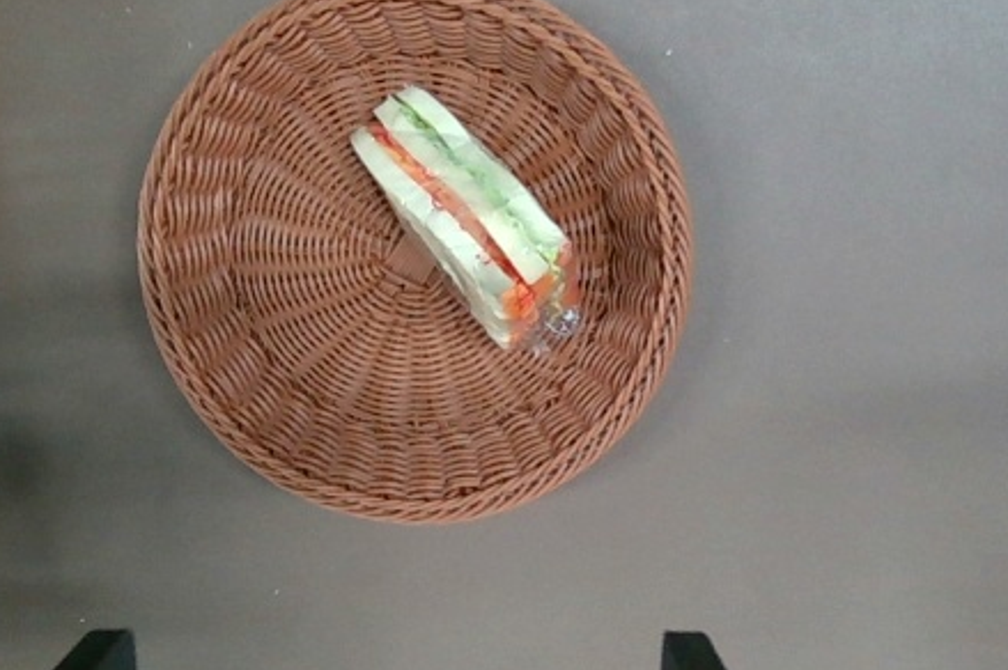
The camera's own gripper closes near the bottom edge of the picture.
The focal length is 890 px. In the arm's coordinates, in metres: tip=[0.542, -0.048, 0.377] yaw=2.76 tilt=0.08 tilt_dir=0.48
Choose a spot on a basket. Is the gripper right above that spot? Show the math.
Basket: pixel (315, 338)
Spot straight below the gripper: (480, 307)
Error right in the picture ≈ -0.096 m
Error up in the picture ≈ -0.015 m
Picture right, in the arm's axes = (cos(yaw), sin(yaw)) = (cos(2.76), sin(2.76)) = (-0.928, 0.372)
Picture up, in the arm's axes = (-sin(yaw), cos(yaw)) = (-0.372, -0.928)
Move = error right · picture right + error up · picture up = -0.096 · (-0.928, 0.372) + (-0.015) · (-0.372, -0.928) = (0.095, -0.022) m
Target = tip + move = (0.542, -0.048) + (0.095, -0.022) = (0.637, -0.070) m
Distance to move = √(0.095² + (-0.022)²) = 0.098 m
Lined up (within 0.02 m)? 0.098 ≥ 0.02, so no
